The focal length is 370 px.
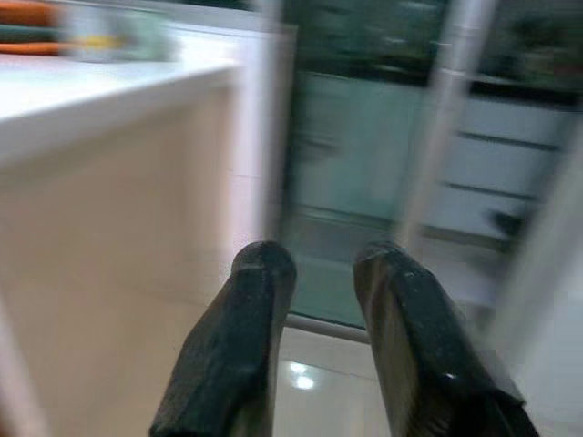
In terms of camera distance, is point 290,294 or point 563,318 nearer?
point 290,294

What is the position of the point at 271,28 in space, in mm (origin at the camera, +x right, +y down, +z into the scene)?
(-55, -452, 884)

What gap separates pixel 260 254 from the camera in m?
0.085

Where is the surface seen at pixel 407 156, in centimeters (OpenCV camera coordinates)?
(30.2, -16.5, 99.3)

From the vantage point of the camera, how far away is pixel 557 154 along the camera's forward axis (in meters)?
0.990

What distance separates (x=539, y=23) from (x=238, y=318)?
3.518ft

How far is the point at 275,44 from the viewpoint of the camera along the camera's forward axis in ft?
2.924

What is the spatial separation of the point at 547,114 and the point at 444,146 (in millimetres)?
267

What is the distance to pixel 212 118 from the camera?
843 millimetres

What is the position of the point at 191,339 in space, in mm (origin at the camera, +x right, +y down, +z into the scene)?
(-17, 20, 62)

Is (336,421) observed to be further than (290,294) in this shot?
Yes

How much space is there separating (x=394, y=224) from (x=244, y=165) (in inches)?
19.31

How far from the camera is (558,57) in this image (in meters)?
0.876

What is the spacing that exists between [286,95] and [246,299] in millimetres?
977

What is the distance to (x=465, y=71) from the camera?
89.2 centimetres

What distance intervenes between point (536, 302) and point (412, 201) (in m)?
0.404

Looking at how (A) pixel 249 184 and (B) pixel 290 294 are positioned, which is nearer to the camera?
(B) pixel 290 294

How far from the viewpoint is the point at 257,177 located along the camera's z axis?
92.0 centimetres

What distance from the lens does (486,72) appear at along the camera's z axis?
90.8 cm

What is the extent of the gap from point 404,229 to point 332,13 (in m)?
0.599

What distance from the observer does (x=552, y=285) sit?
2.926 ft
